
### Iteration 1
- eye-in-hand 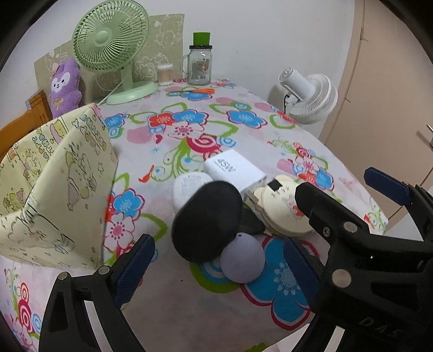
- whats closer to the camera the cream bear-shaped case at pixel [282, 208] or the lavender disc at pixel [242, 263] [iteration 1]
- The closer one is the lavender disc.
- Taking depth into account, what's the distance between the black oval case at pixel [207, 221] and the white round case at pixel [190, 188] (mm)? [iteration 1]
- That's roughly 44 mm.

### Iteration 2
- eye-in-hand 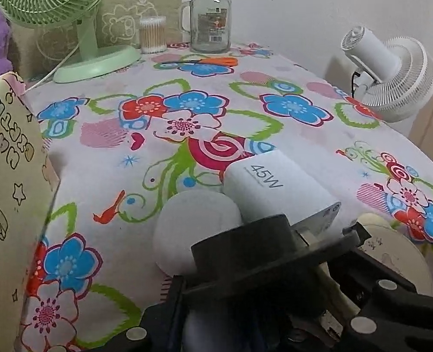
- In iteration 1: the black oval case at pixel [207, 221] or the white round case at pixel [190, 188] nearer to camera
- It's the black oval case.
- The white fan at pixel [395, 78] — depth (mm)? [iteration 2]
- 554 mm or so.

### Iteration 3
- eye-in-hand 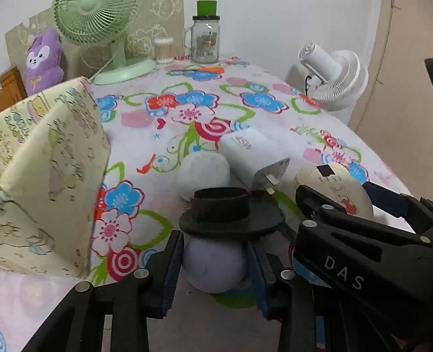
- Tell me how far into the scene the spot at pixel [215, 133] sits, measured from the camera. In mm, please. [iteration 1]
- It's about 262 mm away.
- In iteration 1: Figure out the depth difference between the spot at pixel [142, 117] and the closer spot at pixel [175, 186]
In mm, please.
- 134 mm, approximately.

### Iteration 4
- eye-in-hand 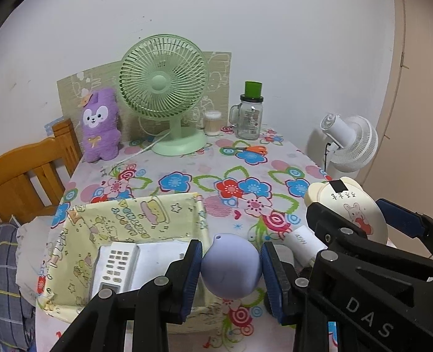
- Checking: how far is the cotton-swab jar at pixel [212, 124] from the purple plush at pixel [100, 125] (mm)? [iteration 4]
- 354 mm or so.

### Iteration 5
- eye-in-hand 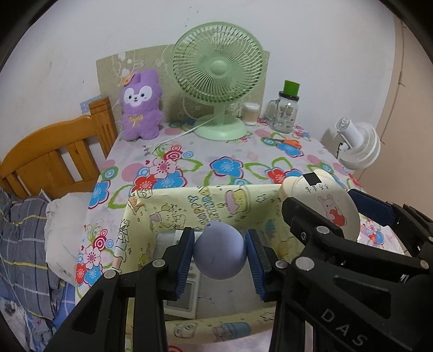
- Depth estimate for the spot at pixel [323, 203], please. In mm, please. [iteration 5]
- Roughly 112 mm from the viewpoint.
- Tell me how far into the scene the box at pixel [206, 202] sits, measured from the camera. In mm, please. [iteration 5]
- Close to 200 mm.
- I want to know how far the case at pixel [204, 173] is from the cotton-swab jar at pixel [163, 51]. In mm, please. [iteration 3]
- roughly 478 mm
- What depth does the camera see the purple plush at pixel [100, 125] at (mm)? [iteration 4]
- Roughly 468 mm.
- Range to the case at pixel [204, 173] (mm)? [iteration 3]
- Somewhere near 165 mm.
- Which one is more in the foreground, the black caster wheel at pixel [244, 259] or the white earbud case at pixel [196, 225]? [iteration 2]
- It looks like the black caster wheel is nearer.
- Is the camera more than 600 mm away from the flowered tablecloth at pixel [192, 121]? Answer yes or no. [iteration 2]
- No.
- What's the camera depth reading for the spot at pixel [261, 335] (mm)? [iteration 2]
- Maybe 73 mm.
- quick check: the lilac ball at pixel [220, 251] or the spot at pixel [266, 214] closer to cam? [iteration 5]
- That's the lilac ball at pixel [220, 251].
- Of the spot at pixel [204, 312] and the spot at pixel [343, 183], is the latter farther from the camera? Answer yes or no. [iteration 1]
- Yes.
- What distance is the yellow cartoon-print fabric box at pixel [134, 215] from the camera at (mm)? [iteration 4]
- 242 mm from the camera.
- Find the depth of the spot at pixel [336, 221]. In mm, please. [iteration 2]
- The camera is 157 mm from the spot at pixel [336, 221].
